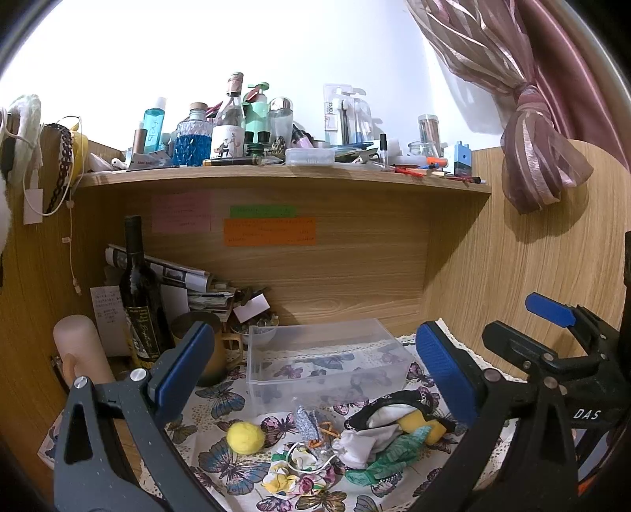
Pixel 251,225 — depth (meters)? I'd say 0.516 m.
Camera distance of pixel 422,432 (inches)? That's 8.8 in.
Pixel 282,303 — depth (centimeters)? It's 56.6 cm away.
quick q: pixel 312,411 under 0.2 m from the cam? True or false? false
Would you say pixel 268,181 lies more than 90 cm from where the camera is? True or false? false
